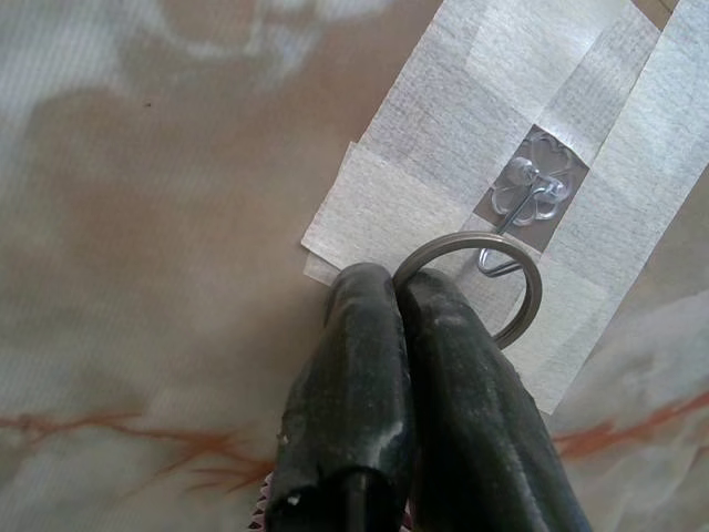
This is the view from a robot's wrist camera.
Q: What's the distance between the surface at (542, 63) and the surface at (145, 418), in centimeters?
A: ~14.0 cm
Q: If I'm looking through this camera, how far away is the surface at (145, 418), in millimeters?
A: ~124 mm
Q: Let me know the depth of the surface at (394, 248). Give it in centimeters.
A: ~11.8 cm
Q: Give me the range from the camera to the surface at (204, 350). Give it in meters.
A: ~0.119 m
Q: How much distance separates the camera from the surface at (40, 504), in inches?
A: ~4.9 in
